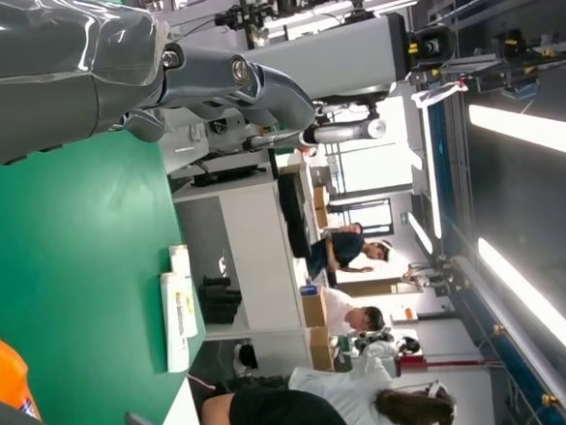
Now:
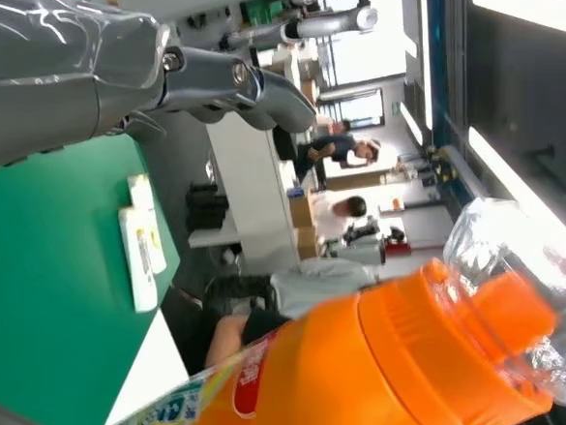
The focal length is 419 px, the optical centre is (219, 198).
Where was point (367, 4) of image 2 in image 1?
[376, 117]
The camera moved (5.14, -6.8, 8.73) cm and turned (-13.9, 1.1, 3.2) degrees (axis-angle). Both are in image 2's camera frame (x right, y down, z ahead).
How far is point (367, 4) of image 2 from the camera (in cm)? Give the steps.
Same point in image 1: (376, 117)
Lens distortion: small
Without the rotation = (376, 117) rotated by (13.9, -1.1, -3.2) degrees = (372, -4)
Parallax in y = -4 − 4 = -8 px, too small to triangulate
Depth ≈ 152.8 cm
